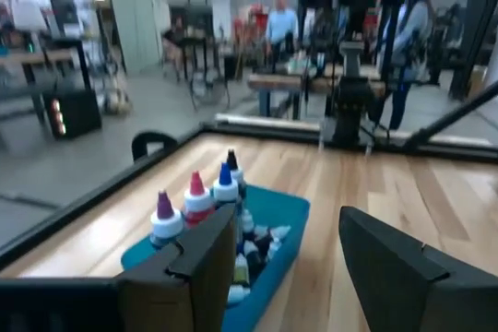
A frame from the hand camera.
- Image up/down needed from the gripper axis for the white cap at (167,227): down
- forward distance from fingertips along the gripper's pointing direction to the white cap at (167,227): 5.2 in
- the white cap at (167,227) lateral offset from the jaws: 3.8 in to the left
